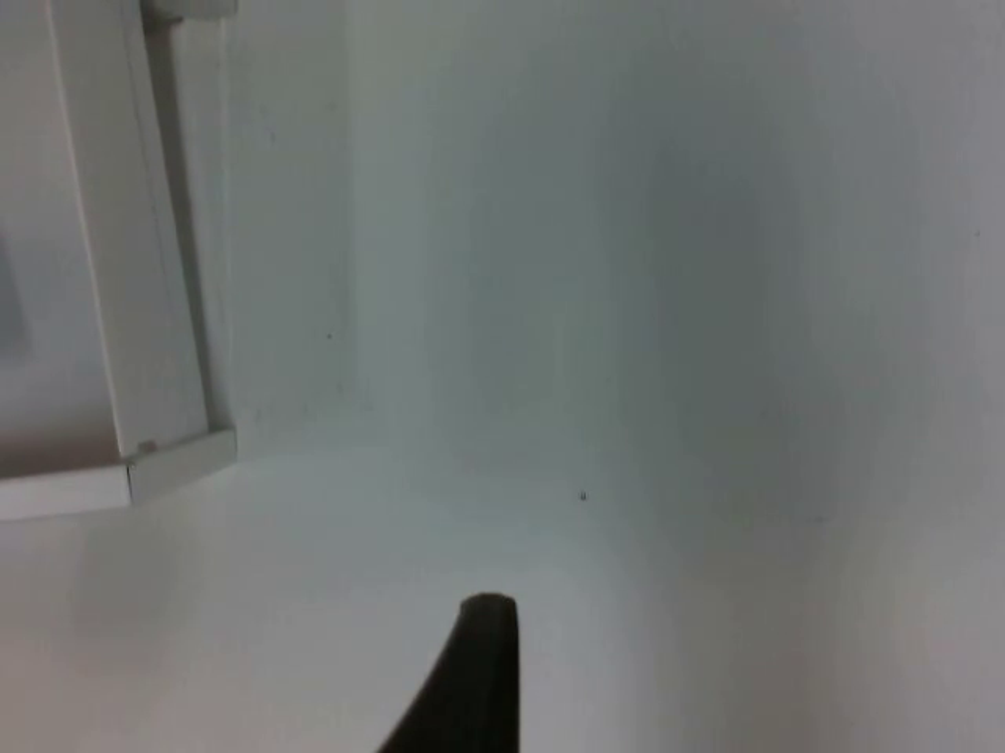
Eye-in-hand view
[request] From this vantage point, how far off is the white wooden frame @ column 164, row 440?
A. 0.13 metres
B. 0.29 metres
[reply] B
